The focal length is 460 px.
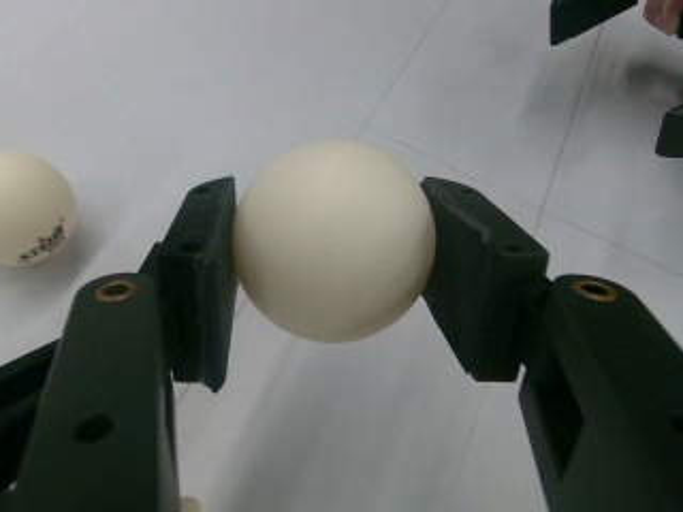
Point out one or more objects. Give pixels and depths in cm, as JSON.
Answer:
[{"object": "loose ball", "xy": [9, 205], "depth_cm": 13.6}]

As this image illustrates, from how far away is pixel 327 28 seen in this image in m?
0.27

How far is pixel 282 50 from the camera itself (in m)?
0.25

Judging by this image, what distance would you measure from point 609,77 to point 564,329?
27.6 centimetres

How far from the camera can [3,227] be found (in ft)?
0.45

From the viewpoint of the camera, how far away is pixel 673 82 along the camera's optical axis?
0.975ft

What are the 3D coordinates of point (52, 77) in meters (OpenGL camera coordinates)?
(-0.140, 0.087, -0.210)

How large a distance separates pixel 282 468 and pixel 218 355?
0.254ft

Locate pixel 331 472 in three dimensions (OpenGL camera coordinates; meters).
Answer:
(-0.003, -0.069, -0.147)

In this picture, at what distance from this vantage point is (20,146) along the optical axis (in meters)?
0.19

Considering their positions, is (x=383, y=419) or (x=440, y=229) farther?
(x=383, y=419)

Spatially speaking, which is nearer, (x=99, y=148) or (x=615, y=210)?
(x=99, y=148)

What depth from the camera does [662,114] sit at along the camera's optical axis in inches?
10.98

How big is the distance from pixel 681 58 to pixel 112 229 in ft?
1.15

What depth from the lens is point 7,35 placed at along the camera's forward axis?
8.64 inches

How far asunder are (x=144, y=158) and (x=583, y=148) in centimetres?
22.1

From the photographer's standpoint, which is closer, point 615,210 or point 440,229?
point 440,229

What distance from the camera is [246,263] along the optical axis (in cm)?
9.8
